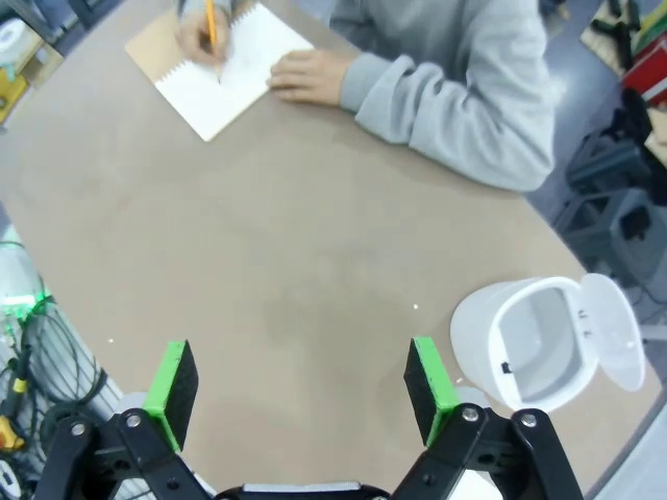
What's the range from the camera to the surface at 276,132?
=> 491 mm
Looking at this photo, what's the depth of the surface at 298,443?
=> 457 mm
Using depth, how far is the surface at 454,102 from the surface at 276,132?
=> 238 mm
Q: distance between the surface at 502,58 and the surface at 493,265?
=> 267 mm
How distant is the surface at 597,426 from the surface at 298,443?
=> 458 mm
Please report the distance between the lens and the surface at 502,58.
=> 386 mm
From this vantage point, how far off is the surface at 454,102?
=> 423 mm
